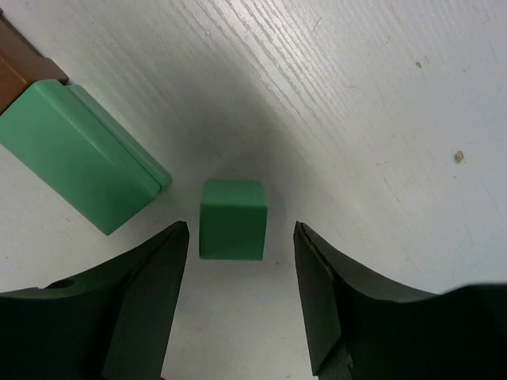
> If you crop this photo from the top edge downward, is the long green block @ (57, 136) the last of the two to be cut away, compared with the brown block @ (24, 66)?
yes
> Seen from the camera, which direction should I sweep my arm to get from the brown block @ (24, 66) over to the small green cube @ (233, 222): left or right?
right
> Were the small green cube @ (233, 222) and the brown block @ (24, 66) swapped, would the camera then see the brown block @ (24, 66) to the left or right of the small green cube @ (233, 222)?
right
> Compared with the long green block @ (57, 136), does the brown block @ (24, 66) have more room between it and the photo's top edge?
no
